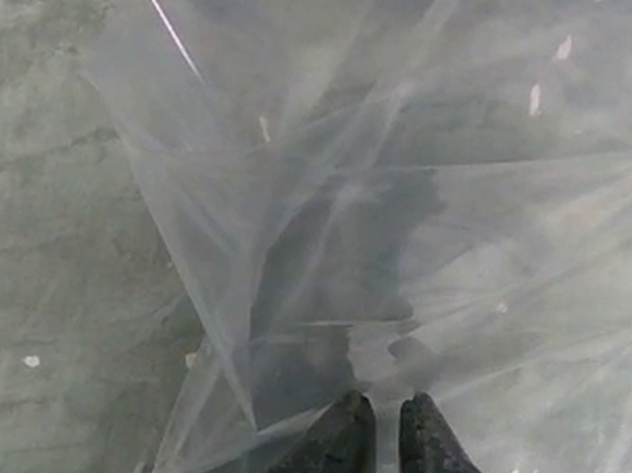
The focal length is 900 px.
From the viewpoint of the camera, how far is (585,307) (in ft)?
0.512

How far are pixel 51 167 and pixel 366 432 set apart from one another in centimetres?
6.0

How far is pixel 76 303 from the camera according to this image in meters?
0.134

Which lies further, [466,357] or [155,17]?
[466,357]

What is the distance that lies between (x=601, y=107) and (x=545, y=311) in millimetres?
36

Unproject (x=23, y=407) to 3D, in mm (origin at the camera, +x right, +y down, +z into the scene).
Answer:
(-43, 25, 136)

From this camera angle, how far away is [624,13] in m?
0.141

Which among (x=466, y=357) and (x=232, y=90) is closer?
(x=232, y=90)

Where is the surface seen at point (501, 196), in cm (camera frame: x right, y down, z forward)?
(3.1, -0.6, 14.5)

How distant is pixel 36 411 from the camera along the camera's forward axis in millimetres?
137

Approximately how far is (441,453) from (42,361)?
0.061 meters

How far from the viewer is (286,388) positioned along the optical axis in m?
0.146

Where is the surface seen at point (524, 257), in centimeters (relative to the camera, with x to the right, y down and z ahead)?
(3.5, 0.4, 15.0)

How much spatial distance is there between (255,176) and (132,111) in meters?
0.019

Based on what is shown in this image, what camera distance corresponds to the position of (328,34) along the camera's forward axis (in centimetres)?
13.1

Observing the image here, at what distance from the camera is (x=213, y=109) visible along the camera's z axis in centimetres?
13.0

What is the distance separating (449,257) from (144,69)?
5.5 centimetres

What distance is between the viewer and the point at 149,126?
129 mm

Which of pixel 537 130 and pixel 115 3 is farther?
pixel 537 130

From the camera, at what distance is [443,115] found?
0.139 m

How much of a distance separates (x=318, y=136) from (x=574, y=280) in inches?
2.10
